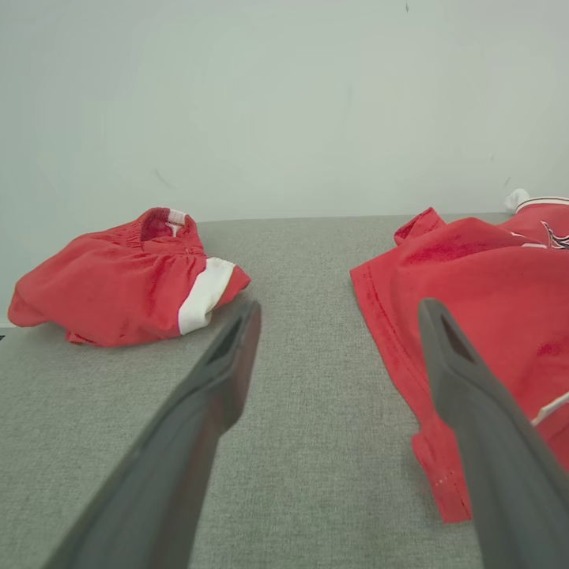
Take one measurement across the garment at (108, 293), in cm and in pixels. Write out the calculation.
True size: about 15.1 cm
Edge pixels: (24, 326), (206, 256)
Size in the image = sqrt((206 - 24)^2 + (326 - 256)^2) = 195 px
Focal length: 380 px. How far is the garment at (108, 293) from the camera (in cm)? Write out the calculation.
Depth = focal length * true size / size in the image = 380 * 15.1 / 195 = 29.4 cm
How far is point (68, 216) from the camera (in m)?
0.67
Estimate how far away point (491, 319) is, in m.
0.25
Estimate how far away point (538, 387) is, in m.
0.21
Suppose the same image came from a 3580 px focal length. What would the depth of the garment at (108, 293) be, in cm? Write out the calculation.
Depth = focal length * true size / size in the image = 3580 * 15.1 / 195 = 277.2 cm
